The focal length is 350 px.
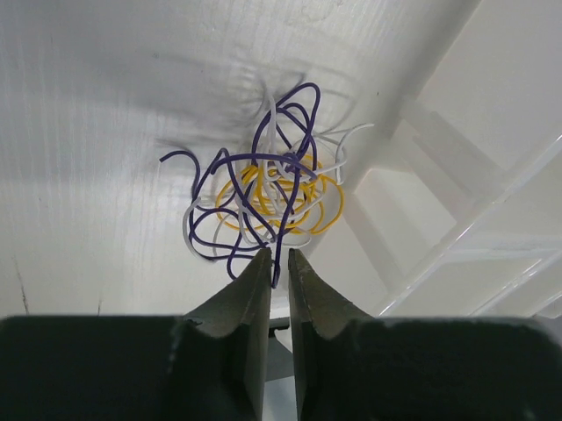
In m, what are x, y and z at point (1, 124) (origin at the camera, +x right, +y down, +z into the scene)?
(-0.110, -0.036, 0.133)

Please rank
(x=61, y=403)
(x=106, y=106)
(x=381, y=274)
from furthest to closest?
(x=381, y=274)
(x=106, y=106)
(x=61, y=403)

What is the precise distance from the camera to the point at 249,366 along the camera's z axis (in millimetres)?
73

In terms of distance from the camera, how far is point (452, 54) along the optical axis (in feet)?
0.563

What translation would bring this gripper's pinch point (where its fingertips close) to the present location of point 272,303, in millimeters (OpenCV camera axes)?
(-8, 63, 167)

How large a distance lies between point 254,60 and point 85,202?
108 millimetres

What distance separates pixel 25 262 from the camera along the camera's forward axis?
0.615 feet

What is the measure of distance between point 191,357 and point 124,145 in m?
0.140

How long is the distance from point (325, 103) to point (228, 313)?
130mm

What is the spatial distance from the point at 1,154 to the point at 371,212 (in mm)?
189

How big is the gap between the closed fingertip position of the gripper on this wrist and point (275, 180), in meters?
0.051

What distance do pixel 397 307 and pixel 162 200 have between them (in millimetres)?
144

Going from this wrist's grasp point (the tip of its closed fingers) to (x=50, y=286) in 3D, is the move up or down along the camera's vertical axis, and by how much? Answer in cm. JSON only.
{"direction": "down", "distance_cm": 2.6}

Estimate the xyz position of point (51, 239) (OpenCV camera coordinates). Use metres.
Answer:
(-0.123, 0.013, 0.182)

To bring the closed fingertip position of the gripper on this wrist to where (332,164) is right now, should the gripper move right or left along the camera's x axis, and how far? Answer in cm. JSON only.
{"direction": "right", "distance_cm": 3.1}

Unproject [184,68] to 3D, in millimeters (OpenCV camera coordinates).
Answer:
(-40, -60, 141)

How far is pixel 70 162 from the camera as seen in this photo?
15.4cm

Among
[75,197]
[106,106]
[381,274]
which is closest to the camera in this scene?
[106,106]

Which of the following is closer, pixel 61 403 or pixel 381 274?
pixel 61 403

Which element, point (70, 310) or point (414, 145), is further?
point (70, 310)

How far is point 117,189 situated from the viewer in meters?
0.173

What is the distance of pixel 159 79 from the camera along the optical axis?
140mm

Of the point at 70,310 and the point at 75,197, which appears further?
the point at 70,310

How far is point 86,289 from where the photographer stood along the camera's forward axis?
0.720ft

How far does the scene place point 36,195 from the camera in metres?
0.160

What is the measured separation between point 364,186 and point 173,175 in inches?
4.70

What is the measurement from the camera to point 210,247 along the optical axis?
0.230 m
